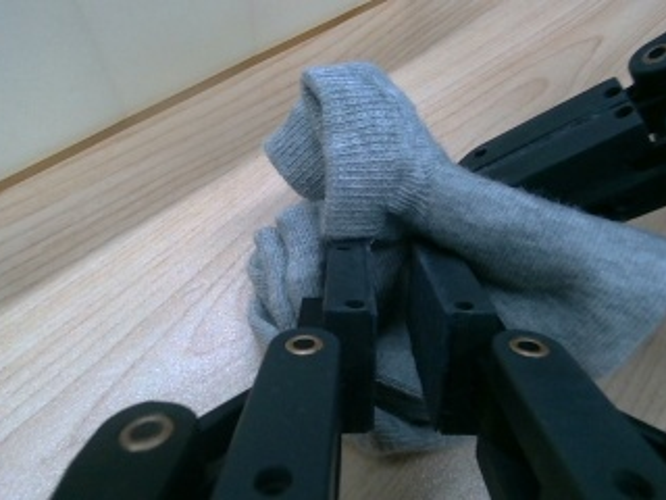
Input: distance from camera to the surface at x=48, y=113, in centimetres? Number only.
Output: 13.6
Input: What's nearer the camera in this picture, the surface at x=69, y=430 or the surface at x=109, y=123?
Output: surface at x=69, y=430
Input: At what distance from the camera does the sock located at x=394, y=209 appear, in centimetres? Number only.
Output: 8.5
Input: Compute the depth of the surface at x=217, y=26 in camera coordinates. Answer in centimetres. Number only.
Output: 15.7
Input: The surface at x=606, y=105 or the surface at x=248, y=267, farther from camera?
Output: surface at x=248, y=267
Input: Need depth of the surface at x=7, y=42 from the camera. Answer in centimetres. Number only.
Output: 11.7
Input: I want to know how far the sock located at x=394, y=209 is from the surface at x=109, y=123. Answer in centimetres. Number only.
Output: 11.6
